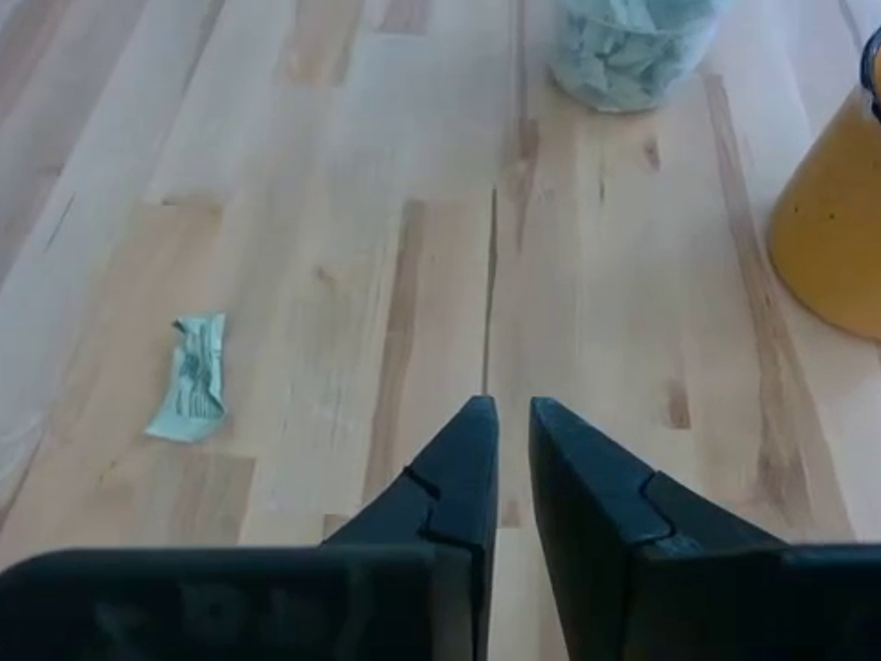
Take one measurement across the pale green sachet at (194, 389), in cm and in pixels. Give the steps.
Physical size ≈ 5.7 cm
Edges: (180, 441), (215, 315)
Apparent size = √((215 - 180)² + (441 - 315)²) = 131 px
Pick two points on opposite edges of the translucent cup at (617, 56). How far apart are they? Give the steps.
Physical size ≈ 7.7 cm
Edges: (553, 56), (703, 56)
Apparent size = 703 - 553 = 150 px
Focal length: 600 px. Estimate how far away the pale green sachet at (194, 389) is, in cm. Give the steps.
Distance = focal length × physical size / apparent size = 600 × 5.7 / 131 = 26.1 cm
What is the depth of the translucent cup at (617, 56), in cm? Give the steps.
Distance = focal length × physical size / apparent size = 600 × 7.7 / 150 = 30.8 cm
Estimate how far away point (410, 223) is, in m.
0.293
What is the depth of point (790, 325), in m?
0.271
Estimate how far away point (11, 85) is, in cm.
33.1
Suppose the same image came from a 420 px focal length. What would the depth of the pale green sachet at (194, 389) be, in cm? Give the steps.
Distance = focal length × physical size / apparent size = 420 × 5.7 / 131 = 18.3 cm
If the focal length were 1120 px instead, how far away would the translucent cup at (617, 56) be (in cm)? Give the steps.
Distance = focal length × physical size / apparent size = 1120 × 7.7 / 150 = 57.5 cm
